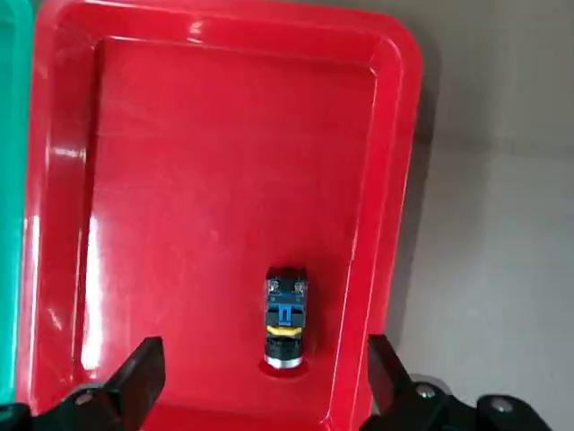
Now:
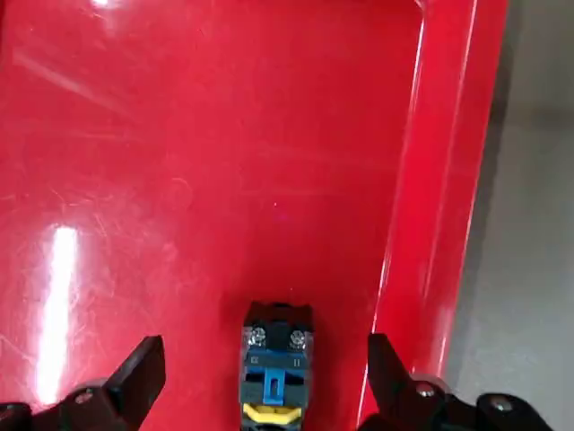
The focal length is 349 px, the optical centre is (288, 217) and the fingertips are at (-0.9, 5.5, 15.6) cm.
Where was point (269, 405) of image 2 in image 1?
[282, 325]
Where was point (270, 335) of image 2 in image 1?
[282, 284]
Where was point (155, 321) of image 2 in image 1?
[206, 281]
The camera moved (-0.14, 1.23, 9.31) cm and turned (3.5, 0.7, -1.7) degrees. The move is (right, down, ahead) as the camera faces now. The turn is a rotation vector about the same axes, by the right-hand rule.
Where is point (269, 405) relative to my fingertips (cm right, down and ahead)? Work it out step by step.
Same point in image 1: (282, 325)
Lens distortion: small
With the camera's turn undone = (282, 325) rotated by (-3.5, -0.7, 1.7) degrees = (274, 349)
Parallax in y = 349 − 405 = -56 px
Pixels from centre = 349 − 217 = 132 px
Depth = (focal length × move down − pixels from centre × move ahead) / parallax = (349 × 1.23 − 132 × 9.31) / (-56) = (429.27 − 1228.92) / (-56) = -799.65 / (-56) = 14.3 cm
Right of the camera = (x − centre x) × depth / focal length = (269 − 288) × 14.3 / 349 = -0.8 cm
Down from the camera = (y − centre y) × depth / focal length = (405 − 217) × 14.3 / 349 = 7.7 cm
From the fingertips = (right, down, depth) − fingertips = (-0.8, 7.7, 14.3) − (-0.9, 5.5, 15.6) = (0.1, 2.2, -1.3) cm
Between the fingers? no
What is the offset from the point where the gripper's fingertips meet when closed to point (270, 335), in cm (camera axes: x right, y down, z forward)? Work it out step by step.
Same point in image 1: (282, 284)
Lens distortion: small
With the camera's turn undone = (282, 284) rotated by (-3.5, -0.7, 1.7) degrees = (275, 306)
Parallax in y = 306 − 335 = -29 px
Pixels from centre = 306 − 217 = 89 px
Depth = (focal length × move down − pixels from centre × move ahead) / parallax = (349 × 1.23 − 89 × 9.31) / (-29) = (429.27 − 828.59) / (-29) = -399.32 / (-29) = 13.8 cm
Right of the camera = (x − centre x) × depth / focal length = (270 − 288) × 13.8 / 349 = -0.7 cm
Down from the camera = (y − centre y) × depth / focal length = (335 − 217) × 13.8 / 349 = 4.7 cm
From the fingertips = (right, down, depth) − fingertips = (-0.7, 4.7, 13.8) − (-0.9, 5.5, 15.6) = (0.2, -0.8, -1.8) cm
Between the fingers? yes
